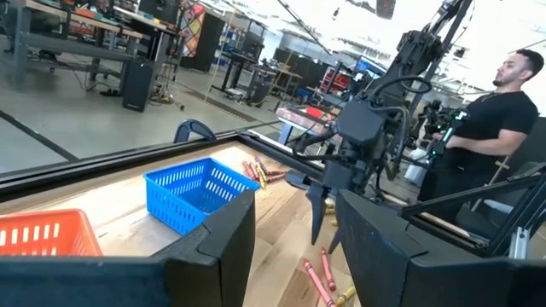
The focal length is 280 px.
Query: Work out how far the gripper fingertips are from the orange basket at (46, 233). (Unit: centimeters) Number only.
Result: 26.0
Query: The blue basket at (190, 188): still ahead of the fingertips after they advance 23 cm in the direction they face?
Result: Yes.
Query: How far should the hand move laterally to line up with the blue basket at (190, 188)? (Unit: centimeters) Number only. Count right as positive.
Result: -15.1
